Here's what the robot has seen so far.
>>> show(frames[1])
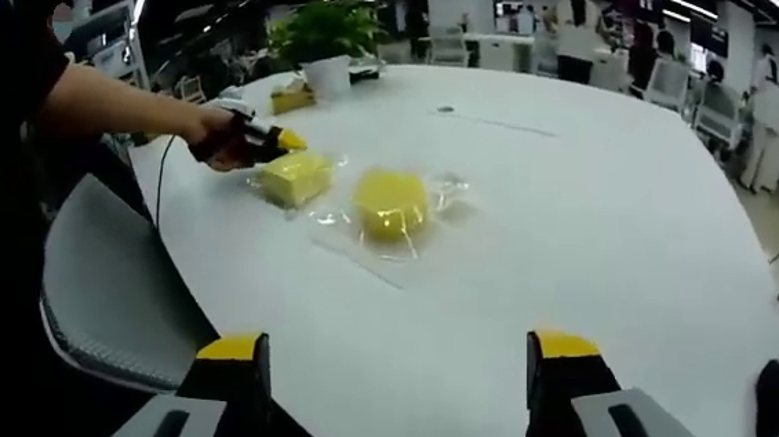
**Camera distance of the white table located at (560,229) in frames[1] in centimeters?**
28.1

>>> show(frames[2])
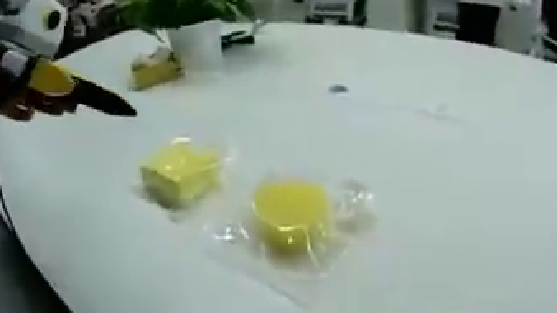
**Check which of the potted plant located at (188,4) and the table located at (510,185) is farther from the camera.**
potted plant

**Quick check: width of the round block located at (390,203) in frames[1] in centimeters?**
7.7

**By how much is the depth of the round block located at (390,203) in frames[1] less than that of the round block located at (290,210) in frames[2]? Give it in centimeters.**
5.8

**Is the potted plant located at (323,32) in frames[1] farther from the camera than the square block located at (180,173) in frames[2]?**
yes

